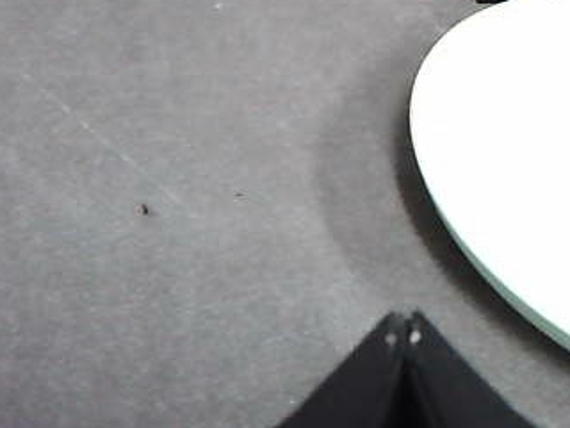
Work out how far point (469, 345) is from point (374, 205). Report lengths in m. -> 0.059 m.
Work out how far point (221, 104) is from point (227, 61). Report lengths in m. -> 0.026 m.
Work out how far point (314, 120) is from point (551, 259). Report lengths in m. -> 0.098 m.
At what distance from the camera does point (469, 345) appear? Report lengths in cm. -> 22.5 cm.
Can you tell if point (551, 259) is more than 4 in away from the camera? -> Yes.
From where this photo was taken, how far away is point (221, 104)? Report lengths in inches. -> 11.5 in.
